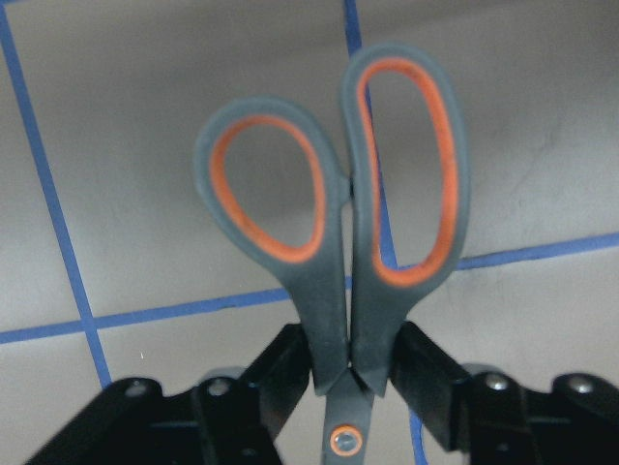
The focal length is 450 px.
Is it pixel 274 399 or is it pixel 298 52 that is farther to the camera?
pixel 298 52

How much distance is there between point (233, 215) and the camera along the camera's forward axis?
0.14 meters

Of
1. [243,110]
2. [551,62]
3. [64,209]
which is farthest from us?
[64,209]

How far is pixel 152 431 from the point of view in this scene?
97mm

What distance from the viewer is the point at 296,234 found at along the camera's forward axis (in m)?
0.32

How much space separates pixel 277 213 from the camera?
318 mm

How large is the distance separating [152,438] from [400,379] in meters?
0.07

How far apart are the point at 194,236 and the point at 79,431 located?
0.24 m

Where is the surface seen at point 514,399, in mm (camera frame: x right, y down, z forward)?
(42, 36, 96)

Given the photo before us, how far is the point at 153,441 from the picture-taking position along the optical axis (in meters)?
0.10

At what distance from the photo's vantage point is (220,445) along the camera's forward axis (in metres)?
0.08

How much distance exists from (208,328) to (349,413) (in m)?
0.22

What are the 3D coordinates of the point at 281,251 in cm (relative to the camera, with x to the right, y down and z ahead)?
(-1.0, 0.6, 13.1)

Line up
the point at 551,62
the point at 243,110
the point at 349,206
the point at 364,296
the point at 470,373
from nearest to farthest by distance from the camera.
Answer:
the point at 470,373 → the point at 364,296 → the point at 243,110 → the point at 349,206 → the point at 551,62

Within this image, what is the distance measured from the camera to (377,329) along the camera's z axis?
0.14 m

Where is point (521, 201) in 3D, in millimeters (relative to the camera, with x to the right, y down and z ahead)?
(140, -21, 310)

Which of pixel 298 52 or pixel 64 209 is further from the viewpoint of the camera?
pixel 64 209

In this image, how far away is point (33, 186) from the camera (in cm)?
32.2

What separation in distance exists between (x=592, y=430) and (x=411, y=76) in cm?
22.4

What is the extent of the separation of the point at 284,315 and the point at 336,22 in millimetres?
204

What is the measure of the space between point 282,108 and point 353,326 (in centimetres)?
8.7

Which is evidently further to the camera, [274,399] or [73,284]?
[73,284]

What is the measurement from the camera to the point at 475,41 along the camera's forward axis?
11.46 inches
